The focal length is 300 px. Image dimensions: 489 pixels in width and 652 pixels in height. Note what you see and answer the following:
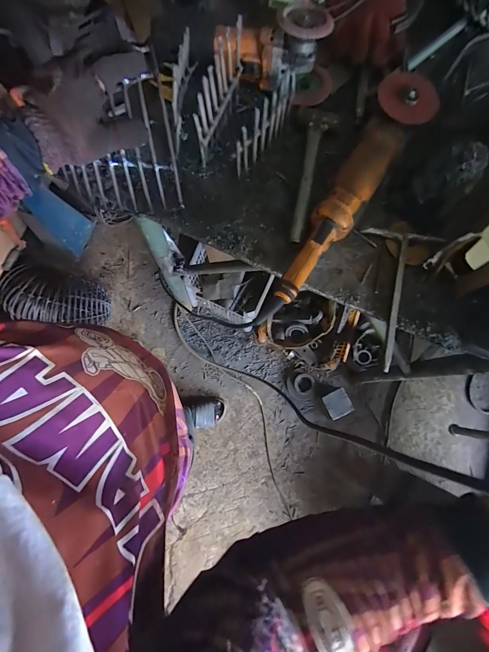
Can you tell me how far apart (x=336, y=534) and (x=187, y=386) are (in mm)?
1047

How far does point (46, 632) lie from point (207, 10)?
2.770ft

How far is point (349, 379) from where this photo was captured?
1.265 m

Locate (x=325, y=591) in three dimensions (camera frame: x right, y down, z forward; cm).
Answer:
(6.6, 21.6, 24.5)

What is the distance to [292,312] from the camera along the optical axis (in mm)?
1193

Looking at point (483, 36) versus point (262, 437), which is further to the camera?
point (262, 437)

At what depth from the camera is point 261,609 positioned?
0.225m

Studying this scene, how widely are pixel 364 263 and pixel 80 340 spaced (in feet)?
1.328

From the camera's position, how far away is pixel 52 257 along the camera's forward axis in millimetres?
1357

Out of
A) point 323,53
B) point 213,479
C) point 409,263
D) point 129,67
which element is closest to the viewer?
point 129,67

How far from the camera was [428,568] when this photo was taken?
0.777ft

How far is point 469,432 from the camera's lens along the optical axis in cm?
48.7

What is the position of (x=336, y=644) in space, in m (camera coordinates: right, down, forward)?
(0.070, 0.241, 0.228)

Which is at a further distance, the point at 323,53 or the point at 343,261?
the point at 323,53

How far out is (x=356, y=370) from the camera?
1251 millimetres

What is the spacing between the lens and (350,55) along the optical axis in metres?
0.526

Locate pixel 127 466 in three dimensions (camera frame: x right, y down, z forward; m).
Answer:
(-0.105, 0.125, 0.268)

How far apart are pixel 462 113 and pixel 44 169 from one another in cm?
67.5

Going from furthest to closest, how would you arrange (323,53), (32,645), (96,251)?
(96,251) > (323,53) > (32,645)

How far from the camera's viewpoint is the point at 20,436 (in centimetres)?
21.6

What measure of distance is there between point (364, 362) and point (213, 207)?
3.262ft

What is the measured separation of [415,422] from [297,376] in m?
0.540

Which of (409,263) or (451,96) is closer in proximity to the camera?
(409,263)
